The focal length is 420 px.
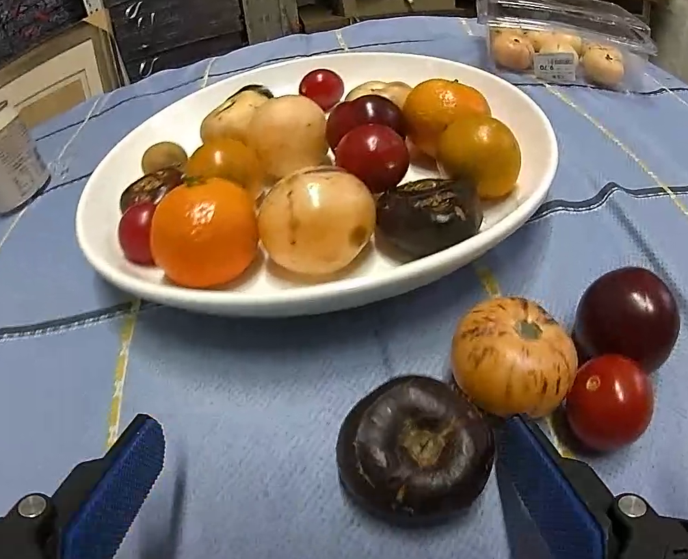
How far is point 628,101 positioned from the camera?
0.294m

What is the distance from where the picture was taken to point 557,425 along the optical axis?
12.3 cm

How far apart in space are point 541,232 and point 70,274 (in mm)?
256

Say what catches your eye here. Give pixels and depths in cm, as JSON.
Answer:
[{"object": "dark brown round fruit", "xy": [414, 452], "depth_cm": 10.2}]

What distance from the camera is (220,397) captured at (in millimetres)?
145

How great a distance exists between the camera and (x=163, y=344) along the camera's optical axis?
165mm

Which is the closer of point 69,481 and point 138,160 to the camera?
point 69,481

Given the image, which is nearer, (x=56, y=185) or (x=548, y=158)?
(x=548, y=158)

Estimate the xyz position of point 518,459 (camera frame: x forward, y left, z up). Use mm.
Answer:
(98, -47, -48)

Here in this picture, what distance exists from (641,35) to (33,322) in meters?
0.517

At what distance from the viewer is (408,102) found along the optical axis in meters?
0.203

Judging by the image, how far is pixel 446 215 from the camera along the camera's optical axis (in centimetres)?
14.8

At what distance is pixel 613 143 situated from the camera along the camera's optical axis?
24.3 centimetres

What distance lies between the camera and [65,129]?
40.5cm

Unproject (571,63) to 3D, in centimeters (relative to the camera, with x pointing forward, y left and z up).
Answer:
(30.5, -20.7, 19.7)

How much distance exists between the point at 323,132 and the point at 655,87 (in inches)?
14.86

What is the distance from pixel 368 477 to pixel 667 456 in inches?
4.28

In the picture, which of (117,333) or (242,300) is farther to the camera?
(117,333)
